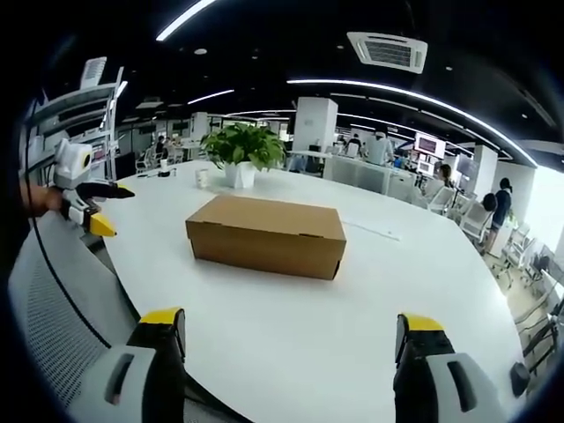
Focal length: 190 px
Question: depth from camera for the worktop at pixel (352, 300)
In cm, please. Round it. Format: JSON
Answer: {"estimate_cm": 29}

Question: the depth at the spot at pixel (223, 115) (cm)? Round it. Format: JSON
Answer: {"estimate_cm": 543}

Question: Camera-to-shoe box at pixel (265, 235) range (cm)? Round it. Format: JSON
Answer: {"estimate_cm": 31}

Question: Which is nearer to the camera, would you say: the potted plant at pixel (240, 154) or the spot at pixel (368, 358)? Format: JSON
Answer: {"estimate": "spot at pixel (368, 358)"}

